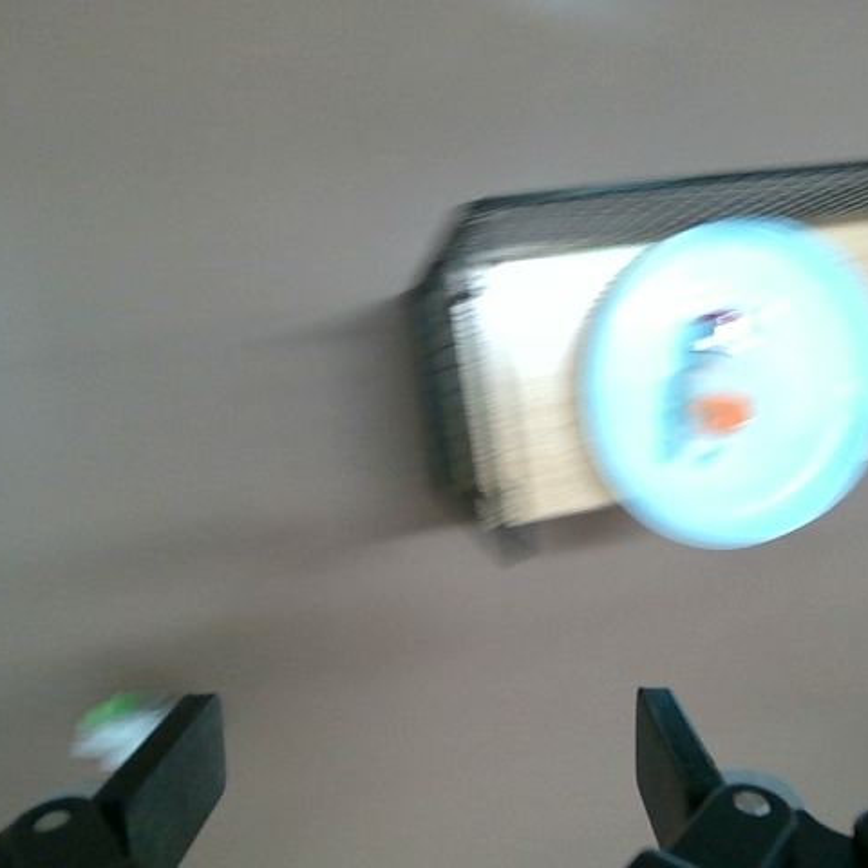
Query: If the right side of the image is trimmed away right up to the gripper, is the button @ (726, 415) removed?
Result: Yes
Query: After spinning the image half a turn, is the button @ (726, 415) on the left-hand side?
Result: Yes
